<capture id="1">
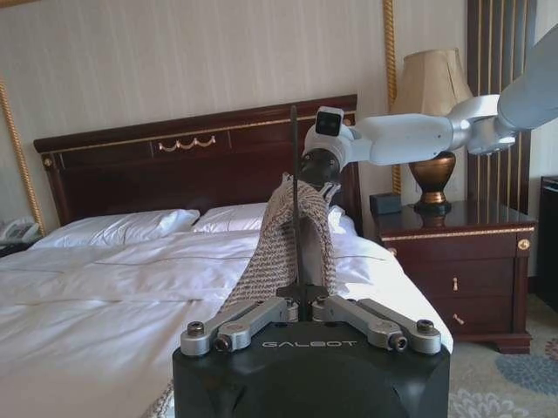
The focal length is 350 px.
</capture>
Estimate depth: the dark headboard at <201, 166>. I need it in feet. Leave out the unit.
6.6
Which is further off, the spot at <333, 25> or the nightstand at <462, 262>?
spot at <333, 25>
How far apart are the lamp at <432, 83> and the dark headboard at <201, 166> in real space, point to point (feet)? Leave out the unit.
4.2
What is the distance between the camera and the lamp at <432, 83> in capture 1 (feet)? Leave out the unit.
4.8
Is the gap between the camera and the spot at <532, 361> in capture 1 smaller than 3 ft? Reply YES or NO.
NO
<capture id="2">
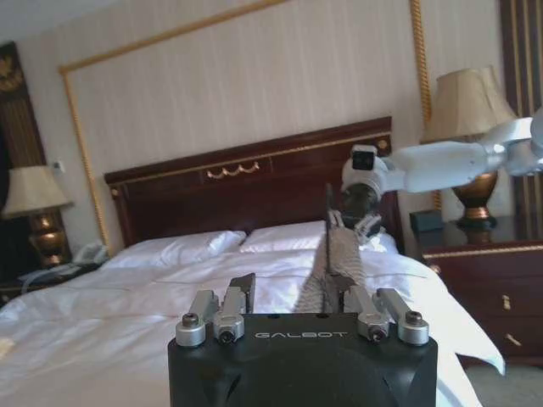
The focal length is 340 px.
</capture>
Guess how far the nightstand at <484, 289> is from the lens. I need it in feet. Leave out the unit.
4.5
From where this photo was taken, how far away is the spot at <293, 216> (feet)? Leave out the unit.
6.8
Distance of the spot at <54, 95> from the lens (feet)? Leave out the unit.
8.0
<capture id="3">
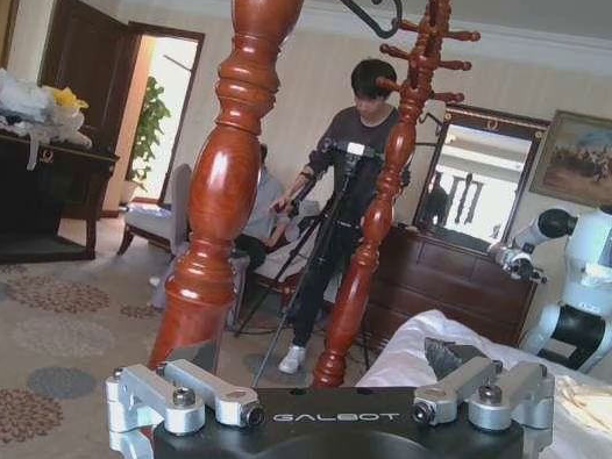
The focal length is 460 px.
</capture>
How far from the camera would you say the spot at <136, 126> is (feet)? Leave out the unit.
17.1
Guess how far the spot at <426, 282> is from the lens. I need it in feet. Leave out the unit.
10.5
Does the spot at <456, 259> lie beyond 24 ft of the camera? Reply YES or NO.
NO
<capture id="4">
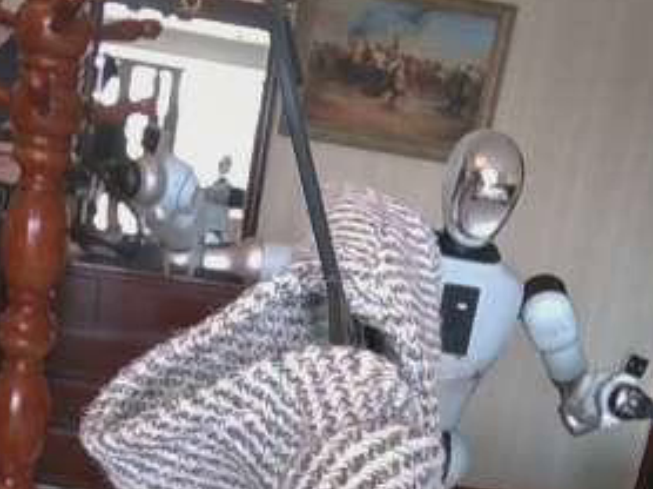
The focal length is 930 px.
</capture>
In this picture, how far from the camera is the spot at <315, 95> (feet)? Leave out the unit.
11.7
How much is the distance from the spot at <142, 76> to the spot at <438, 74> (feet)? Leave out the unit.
3.6
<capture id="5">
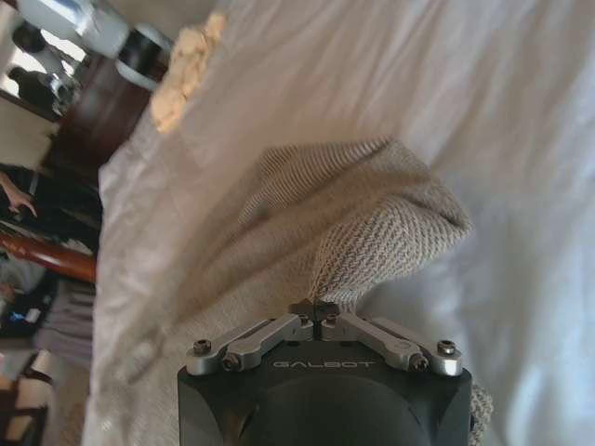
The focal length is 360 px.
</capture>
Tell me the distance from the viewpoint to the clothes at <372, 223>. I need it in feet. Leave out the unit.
0.8
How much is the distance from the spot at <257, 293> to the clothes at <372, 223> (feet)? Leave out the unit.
0.5
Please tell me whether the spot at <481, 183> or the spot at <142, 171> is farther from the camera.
spot at <142, 171>
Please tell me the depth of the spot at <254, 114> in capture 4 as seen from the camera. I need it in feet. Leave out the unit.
11.5
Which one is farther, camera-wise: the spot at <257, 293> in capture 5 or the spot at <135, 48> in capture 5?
spot at <135, 48> in capture 5
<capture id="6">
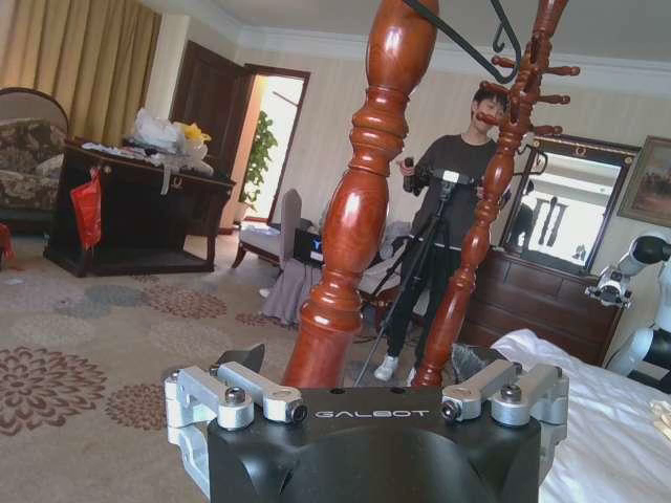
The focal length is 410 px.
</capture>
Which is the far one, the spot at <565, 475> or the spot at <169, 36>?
spot at <169, 36>
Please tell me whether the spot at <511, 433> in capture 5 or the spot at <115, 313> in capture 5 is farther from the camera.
spot at <115, 313> in capture 5
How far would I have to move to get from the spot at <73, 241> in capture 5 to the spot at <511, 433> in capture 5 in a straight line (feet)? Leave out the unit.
7.9
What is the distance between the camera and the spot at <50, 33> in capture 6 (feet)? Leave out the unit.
12.7
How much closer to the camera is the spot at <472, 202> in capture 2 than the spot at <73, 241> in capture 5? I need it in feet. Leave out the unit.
1.9
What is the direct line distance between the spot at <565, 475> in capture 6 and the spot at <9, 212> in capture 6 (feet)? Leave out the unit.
11.2
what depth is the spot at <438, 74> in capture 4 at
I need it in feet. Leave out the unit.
11.9
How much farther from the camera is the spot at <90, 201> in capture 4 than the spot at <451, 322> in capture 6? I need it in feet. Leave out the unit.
6.5
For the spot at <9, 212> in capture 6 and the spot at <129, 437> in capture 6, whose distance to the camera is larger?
spot at <9, 212> in capture 6
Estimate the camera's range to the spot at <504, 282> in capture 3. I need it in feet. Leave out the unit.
9.9
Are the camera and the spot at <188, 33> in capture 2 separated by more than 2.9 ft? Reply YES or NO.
YES
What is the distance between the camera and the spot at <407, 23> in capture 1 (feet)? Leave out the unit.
5.7
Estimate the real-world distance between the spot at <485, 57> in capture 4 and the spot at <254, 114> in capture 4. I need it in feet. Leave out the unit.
2.9
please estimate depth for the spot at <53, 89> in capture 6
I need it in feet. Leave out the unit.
13.4
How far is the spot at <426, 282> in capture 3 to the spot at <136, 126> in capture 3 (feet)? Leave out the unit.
12.3
